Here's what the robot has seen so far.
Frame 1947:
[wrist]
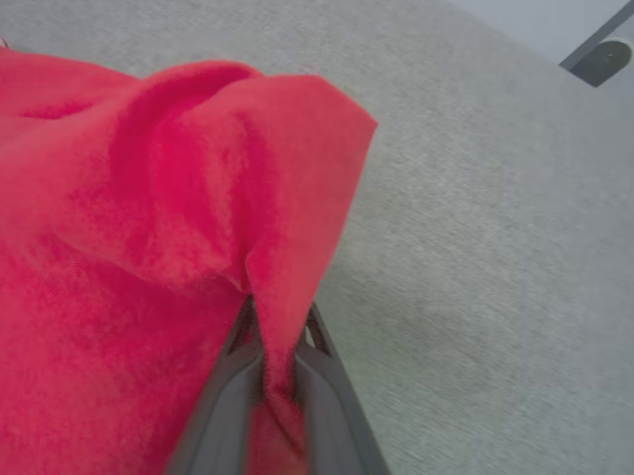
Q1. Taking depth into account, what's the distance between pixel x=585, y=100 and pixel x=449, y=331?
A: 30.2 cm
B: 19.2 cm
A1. B

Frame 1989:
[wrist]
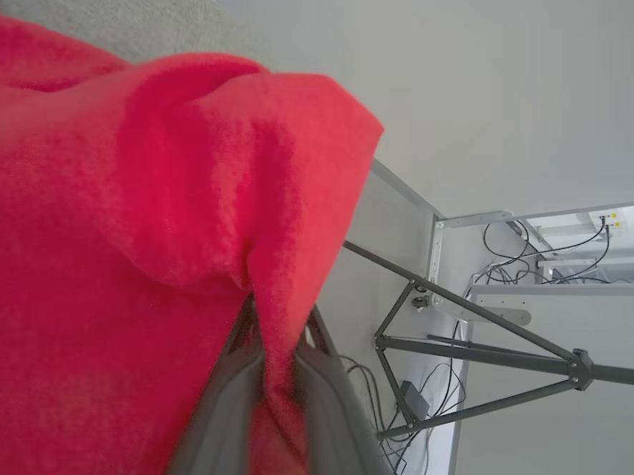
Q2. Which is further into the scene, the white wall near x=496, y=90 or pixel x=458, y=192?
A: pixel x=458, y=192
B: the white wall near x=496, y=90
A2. A

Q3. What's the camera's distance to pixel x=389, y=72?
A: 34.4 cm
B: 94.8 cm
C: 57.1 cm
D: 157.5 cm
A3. C

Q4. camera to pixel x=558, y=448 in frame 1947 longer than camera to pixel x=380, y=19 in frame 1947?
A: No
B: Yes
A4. A

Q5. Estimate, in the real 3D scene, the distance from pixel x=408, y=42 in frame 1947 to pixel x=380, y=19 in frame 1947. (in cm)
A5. 2.3 cm

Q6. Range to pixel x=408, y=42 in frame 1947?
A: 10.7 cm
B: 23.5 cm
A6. B

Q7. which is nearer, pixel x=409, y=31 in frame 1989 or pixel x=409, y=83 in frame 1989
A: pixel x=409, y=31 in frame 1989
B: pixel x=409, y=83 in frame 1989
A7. A

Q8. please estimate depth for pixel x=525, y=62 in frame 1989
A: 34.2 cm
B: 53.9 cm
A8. B

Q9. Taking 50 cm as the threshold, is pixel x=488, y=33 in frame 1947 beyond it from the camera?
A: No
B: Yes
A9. A

